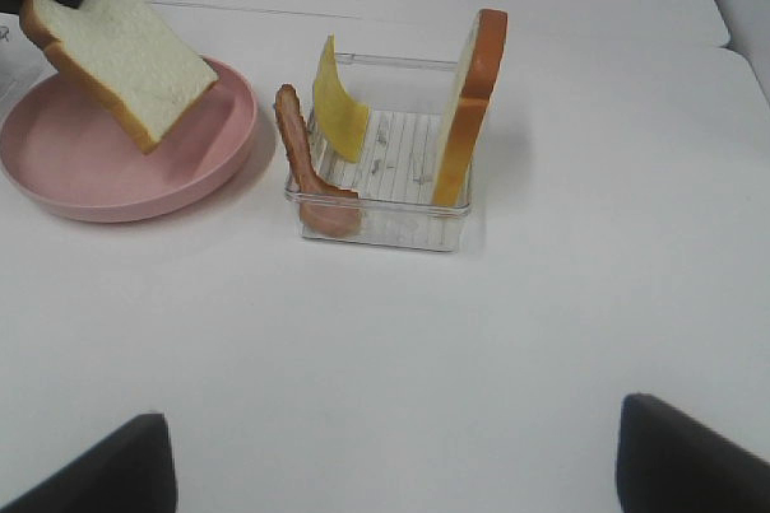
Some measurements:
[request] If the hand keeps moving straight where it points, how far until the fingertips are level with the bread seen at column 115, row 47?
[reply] Estimated 39.6 centimeters.
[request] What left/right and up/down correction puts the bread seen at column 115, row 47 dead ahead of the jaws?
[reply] 18.7 centimeters to the left and 6.5 centimeters up, then it's aligned.
